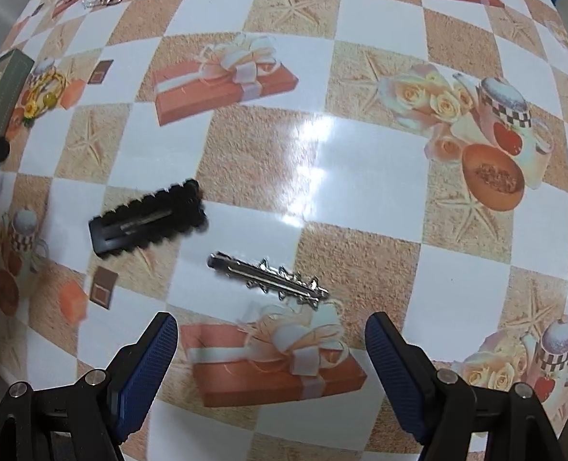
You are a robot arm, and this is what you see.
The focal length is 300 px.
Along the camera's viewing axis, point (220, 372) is 151 millimetres out.
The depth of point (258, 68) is 173 millimetres.
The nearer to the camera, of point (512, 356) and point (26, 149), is point (512, 356).
